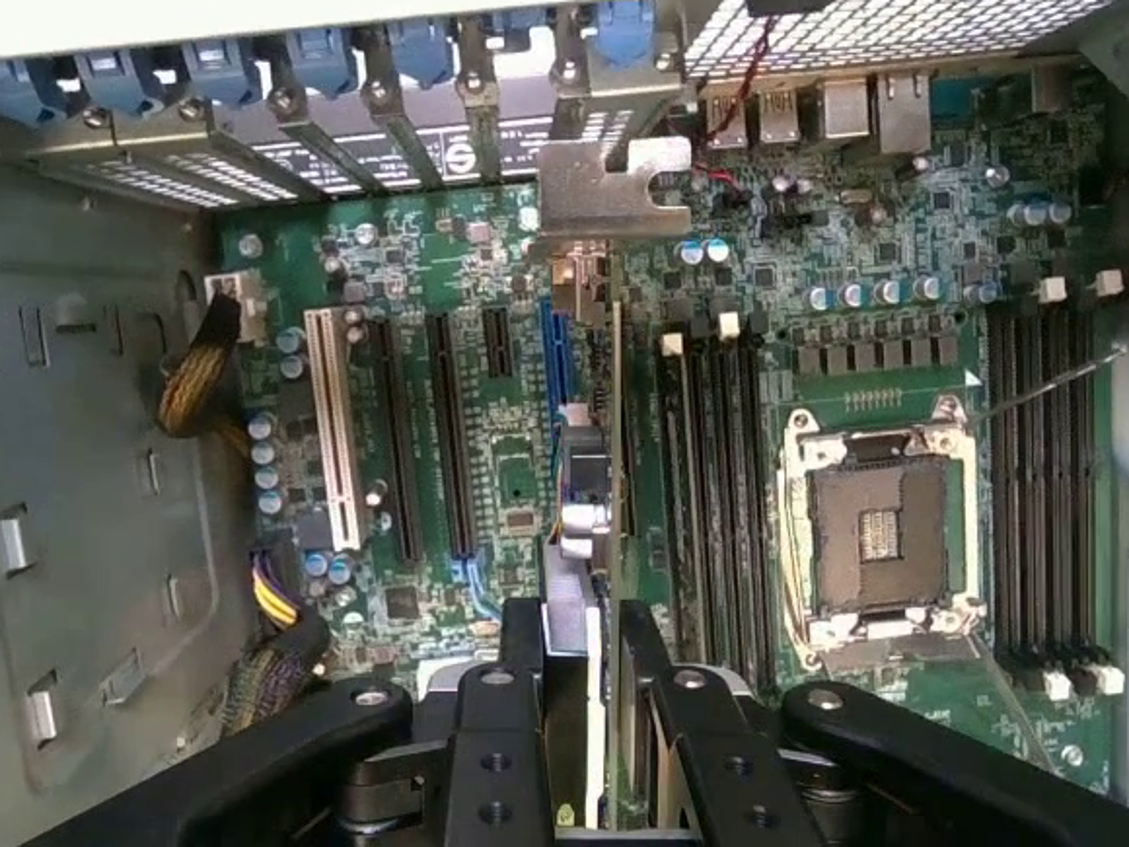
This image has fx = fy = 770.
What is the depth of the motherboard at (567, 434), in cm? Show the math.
True size: about 31.7 cm
Edge pixels: (250, 434), (1106, 434)
Size in pixels = 1106 - 250 = 856 px
Depth = focal length * true size / size in pixels = 770 * 31.7 / 856 = 28.5 cm
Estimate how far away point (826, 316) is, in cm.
27.9
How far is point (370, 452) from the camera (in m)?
0.282
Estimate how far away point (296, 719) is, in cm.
9.5
